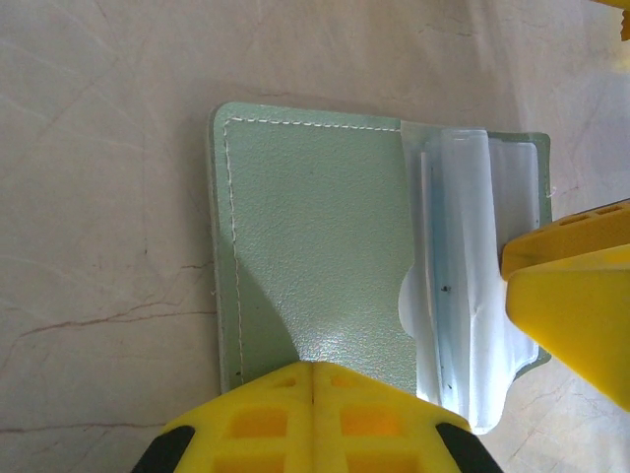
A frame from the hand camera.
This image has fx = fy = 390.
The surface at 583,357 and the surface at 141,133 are 11.0cm apart.
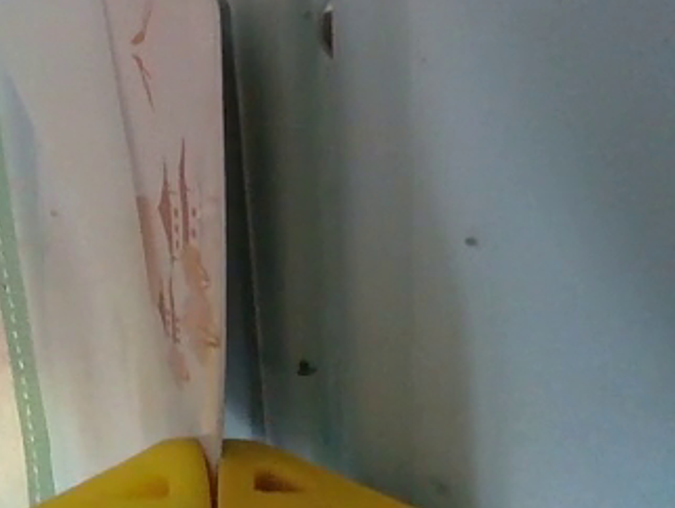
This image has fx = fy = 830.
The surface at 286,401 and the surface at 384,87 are 4.3cm apart.
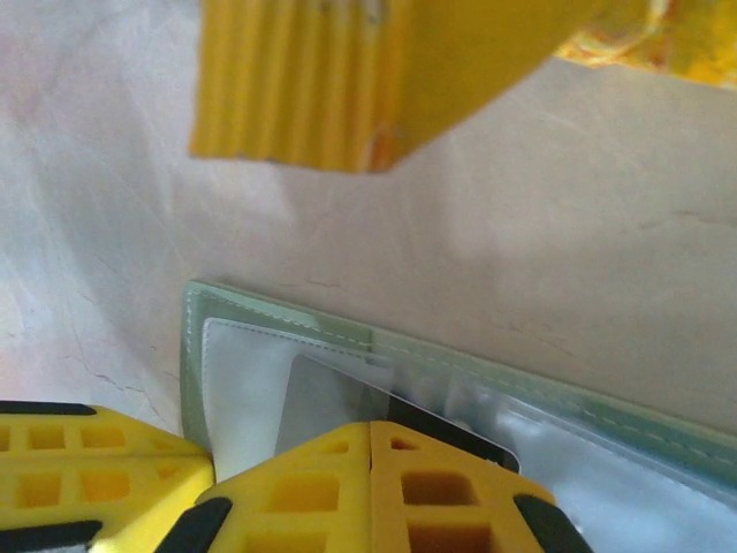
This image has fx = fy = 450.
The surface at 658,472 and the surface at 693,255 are 3.4cm apart.
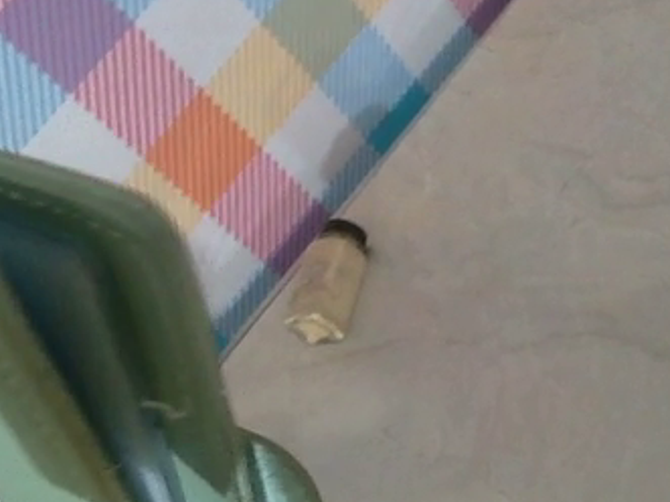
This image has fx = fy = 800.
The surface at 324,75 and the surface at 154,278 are 77.4cm apart.
